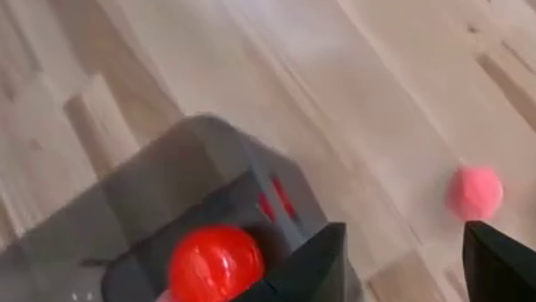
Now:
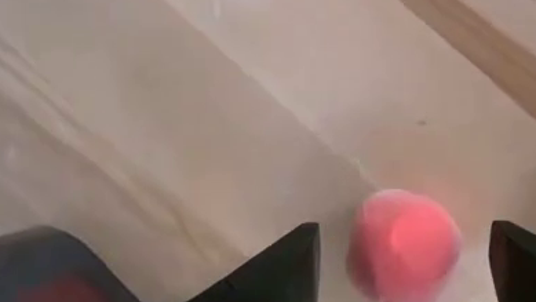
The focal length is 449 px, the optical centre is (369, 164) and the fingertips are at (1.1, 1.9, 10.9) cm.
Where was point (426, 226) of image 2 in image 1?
[489, 182]
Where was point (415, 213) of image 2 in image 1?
[485, 171]
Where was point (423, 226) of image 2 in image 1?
[488, 182]
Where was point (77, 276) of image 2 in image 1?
[292, 189]
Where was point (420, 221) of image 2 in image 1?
[486, 180]
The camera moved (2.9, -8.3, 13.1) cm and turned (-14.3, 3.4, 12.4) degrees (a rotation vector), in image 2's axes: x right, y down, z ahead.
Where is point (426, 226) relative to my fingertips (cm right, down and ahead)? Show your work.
In image 1: (489, 182)
Lens distortion: small
With the camera's turn undone = (489, 182) rotated by (14.3, -3.4, -12.4) degrees = (453, 46)
Parallax in y = 46 - 226 = -180 px
Pixels from centre = 46 - 164 = -118 px
Depth = (focal length × move down - pixels from centre × move ahead) / parallax = (449 × (-8.3) - (-118) × 13.1) / (-180) = (-3726.7 - (-1545.8)) / (-180) = -2180.9 / (-180) = 12.1 cm
Right of the camera = (x - centre x) × depth / focal length = (426 - 369) × 12.1 / 449 = 1.5 cm
Down from the camera = (y - centre y) × depth / focal length = (226 - 164) × 12.1 / 449 = 1.7 cm
Offset = (right, down, depth) - fingertips = (1.5, 1.7, 12.1) - (1.1, 1.9, 10.9) = (0.4, -0.2, 1.2) cm
Between the fingers? maybe
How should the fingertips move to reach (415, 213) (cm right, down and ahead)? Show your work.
In image 1: (485, 171)
Lens distortion: small
With the camera's turn undone = (485, 171) rotated by (14.3, -3.4, -12.4) degrees = (447, 35)
Parallax in y = 35 - 213 = -178 px
Pixels from centre = 35 - 164 = -129 px
Depth = (focal length × move down - pixels from centre × move ahead) / parallax = (449 × (-8.3) - (-129) × 13.1) / (-178) = (-3726.7 - (-1689.9)) / (-178) = -2036.8 / (-178) = 11.4 cm
Right of the camera = (x - centre x) × depth / focal length = (415 - 369) × 11.4 / 449 = 1.2 cm
Down from the camera = (y - centre y) × depth / focal length = (213 - 164) × 11.4 / 449 = 1.2 cm
Offset = (right, down, depth) - fingertips = (1.2, 1.2, 11.4) - (1.1, 1.9, 10.9) = (0.1, -0.7, 0.5) cm
Between the fingers? maybe
